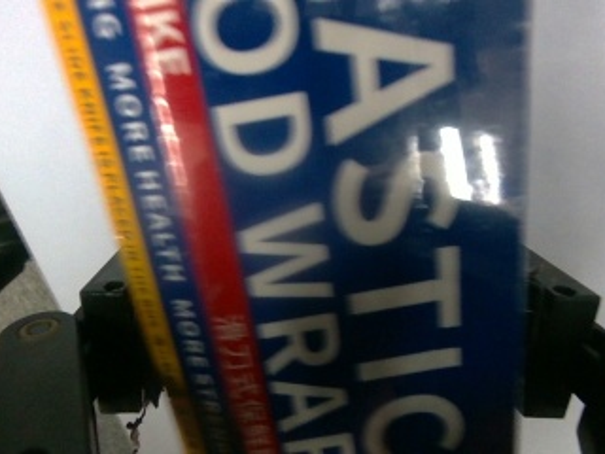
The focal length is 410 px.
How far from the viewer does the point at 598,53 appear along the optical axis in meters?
0.10

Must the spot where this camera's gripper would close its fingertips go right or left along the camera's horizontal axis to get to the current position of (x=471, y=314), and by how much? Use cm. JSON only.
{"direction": "right", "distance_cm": 2.2}

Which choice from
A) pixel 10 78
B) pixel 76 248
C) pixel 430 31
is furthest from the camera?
pixel 76 248

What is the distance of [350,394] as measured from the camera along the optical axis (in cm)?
6.1

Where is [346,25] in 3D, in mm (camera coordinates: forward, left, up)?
(46, -5, 23)

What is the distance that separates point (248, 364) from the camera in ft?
0.20

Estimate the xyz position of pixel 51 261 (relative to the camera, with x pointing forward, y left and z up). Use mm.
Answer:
(121, 78, -11)

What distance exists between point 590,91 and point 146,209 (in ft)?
0.35

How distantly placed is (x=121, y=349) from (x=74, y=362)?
0.043 ft

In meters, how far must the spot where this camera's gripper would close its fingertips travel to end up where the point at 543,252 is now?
0.07

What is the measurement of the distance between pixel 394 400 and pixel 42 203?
10.7 centimetres

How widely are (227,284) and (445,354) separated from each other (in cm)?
3.2

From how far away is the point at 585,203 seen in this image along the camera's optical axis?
0.11m

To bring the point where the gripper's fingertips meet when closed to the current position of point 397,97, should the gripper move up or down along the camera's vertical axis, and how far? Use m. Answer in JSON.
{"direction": "up", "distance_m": 0.022}

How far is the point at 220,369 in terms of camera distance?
0.06 meters

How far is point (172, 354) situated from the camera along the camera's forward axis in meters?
0.06

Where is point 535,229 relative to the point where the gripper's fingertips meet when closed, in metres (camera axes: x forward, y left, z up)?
(0.003, -0.062, 0.006)

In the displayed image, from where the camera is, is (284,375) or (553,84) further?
(553,84)

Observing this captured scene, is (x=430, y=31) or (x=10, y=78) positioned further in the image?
(x=10, y=78)

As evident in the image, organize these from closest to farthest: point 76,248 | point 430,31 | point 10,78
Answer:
point 430,31 → point 10,78 → point 76,248

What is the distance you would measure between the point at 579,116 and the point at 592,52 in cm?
1.5

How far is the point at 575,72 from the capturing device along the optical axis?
0.334 feet

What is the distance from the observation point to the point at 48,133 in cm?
10.4

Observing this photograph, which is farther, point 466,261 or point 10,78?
point 10,78

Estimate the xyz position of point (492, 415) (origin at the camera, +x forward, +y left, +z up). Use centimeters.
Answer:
(6.3, -2.8, -2.8)

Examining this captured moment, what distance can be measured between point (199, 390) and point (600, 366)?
0.205 feet

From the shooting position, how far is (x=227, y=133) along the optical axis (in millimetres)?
50
